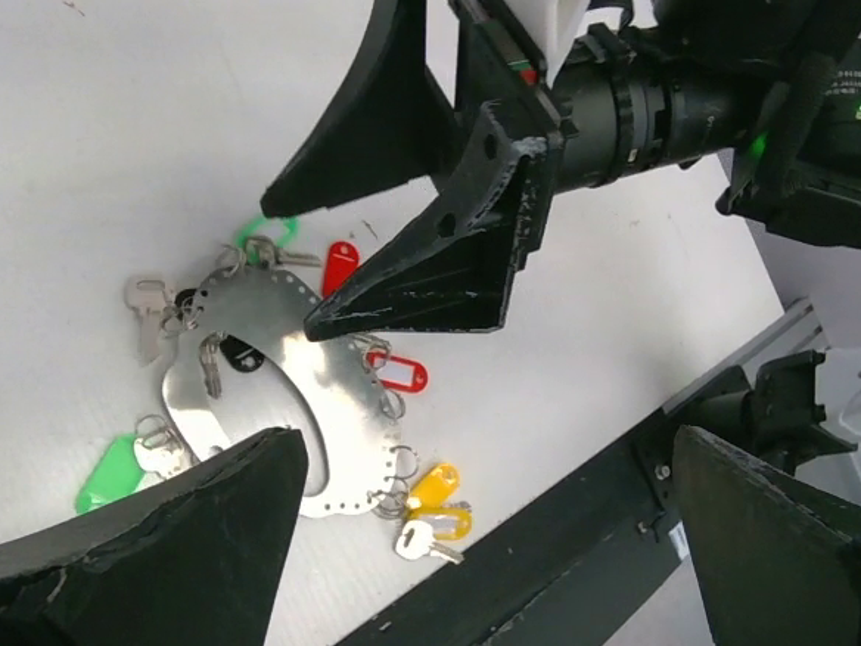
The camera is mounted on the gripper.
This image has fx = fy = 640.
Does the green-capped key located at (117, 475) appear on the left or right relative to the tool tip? left
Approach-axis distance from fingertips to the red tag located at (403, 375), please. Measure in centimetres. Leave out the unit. 19.4
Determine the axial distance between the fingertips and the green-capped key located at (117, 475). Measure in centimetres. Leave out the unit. 8.3
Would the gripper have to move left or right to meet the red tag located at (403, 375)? left
